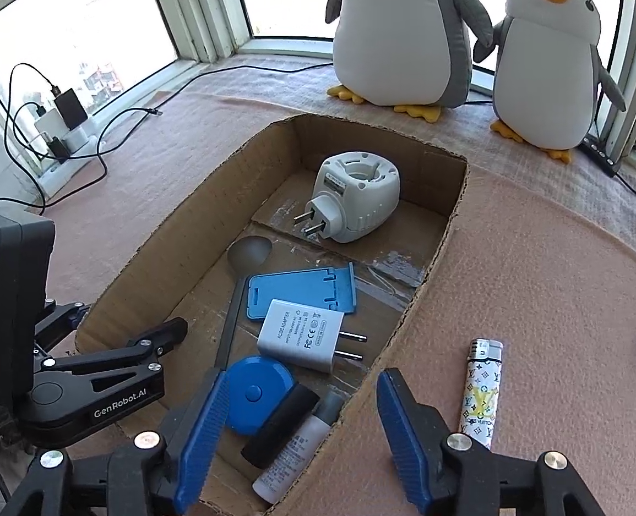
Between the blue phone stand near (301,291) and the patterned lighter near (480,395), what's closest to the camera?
patterned lighter
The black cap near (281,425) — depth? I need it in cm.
16
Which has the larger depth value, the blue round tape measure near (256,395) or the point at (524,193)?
point at (524,193)
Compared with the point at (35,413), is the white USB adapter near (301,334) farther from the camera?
Yes
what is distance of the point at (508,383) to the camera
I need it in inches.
7
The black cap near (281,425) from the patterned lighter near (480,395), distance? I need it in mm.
119
